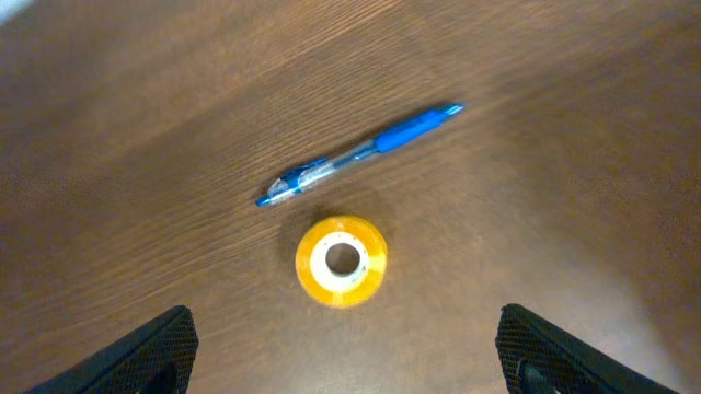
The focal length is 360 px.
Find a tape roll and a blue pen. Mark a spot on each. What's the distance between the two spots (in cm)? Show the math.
Tape roll: at (340, 290), depth ~ 21.8 cm
Blue pen: at (298, 181), depth ~ 22.9 cm
Difference across the image ~ 7.3 cm
Depth difference = 22.9 - 21.8 = 1.1 cm
Distance = sqrt(difference across the image**2 + depth difference**2) = sqrt(7.3**2 + 1.1**2) = 7.4 cm
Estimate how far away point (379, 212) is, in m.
0.23
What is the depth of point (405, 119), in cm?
22.4
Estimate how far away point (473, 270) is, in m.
0.22
